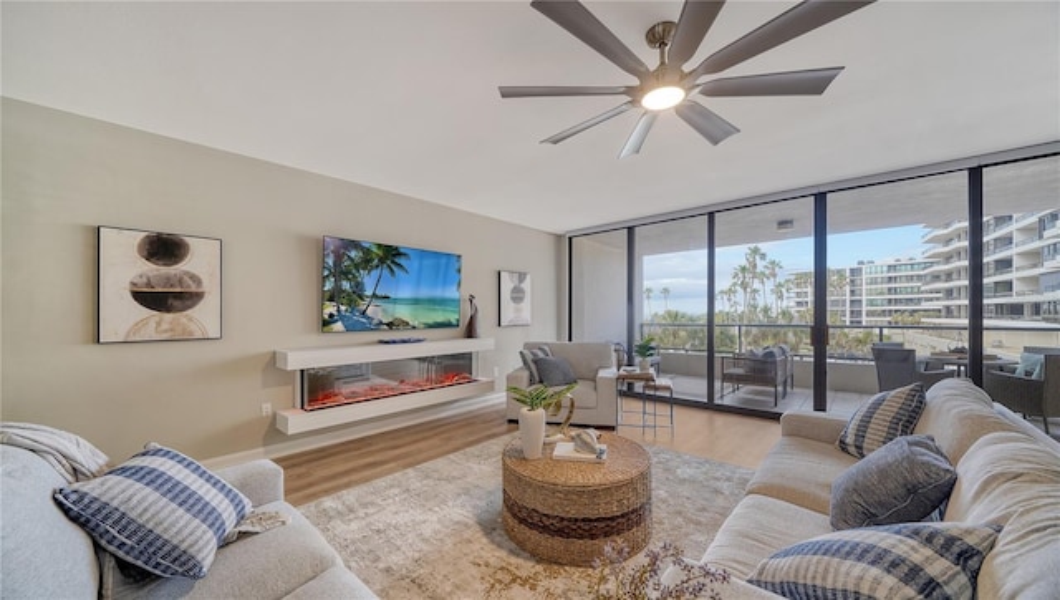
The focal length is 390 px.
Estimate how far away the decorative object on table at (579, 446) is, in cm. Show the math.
Edges: (554, 444), (607, 449)
Physical span ≈ 30.9 cm
Span in the image = sqrt((607 - 554)^2 + (449 - 444)^2) = 53 px
Distance from the camera = focal length * physical span / span in the image = 390 * 30.9 / 53 = 227.4 cm
